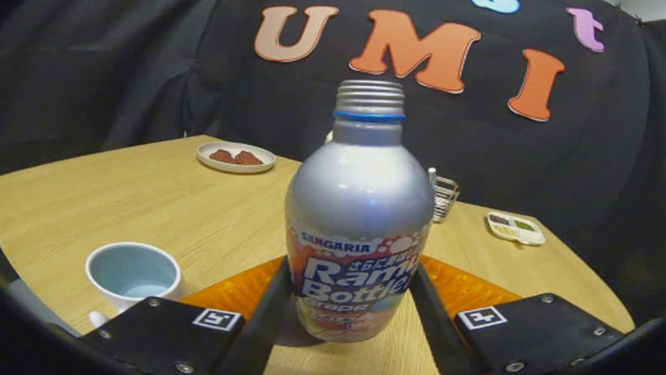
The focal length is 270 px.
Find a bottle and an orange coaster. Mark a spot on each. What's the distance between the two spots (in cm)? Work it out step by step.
Bottle: pixel (359, 220), depth ≈ 9.6 cm
Orange coaster: pixel (471, 287), depth ≈ 10.2 cm
Gap in the image plane ≈ 6.9 cm
Depth gap = 10.2 - 9.6 = 0.6 cm
Distance = √(gap in the image plane² + depth gap²) = √(6.9² + 0.6²) = 6.9 cm
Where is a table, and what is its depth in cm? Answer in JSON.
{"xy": [151, 195], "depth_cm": 38.3}
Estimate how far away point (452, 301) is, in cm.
9.3
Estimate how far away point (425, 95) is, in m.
0.75
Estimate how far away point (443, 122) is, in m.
0.75
